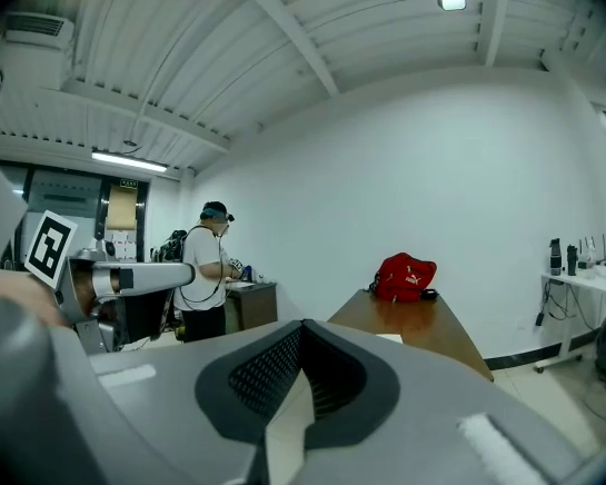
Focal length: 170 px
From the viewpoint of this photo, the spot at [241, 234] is 208 centimeters away.
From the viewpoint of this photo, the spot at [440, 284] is 99 centimeters away.
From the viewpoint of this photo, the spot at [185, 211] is 294 centimeters away.
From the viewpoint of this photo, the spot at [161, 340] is 160 centimeters away.
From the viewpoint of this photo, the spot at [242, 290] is 147 centimeters away.
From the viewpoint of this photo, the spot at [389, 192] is 120 centimeters away.
